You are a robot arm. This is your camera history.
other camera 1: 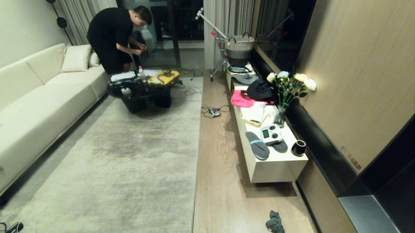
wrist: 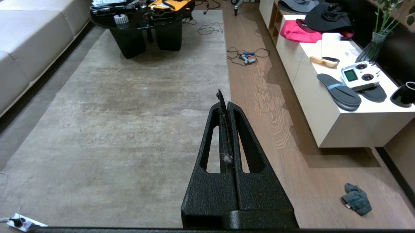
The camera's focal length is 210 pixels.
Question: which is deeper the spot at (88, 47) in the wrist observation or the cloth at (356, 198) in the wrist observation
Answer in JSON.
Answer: {"result": "spot at (88, 47) in the wrist observation"}

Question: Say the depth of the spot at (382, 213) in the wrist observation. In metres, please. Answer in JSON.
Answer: {"result_m": 1.07}

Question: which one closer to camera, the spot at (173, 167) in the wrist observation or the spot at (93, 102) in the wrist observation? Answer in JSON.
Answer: {"result": "spot at (173, 167) in the wrist observation"}

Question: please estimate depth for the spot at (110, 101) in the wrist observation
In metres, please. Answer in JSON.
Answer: {"result_m": 1.65}

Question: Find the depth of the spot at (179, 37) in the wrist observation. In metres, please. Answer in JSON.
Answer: {"result_m": 2.04}

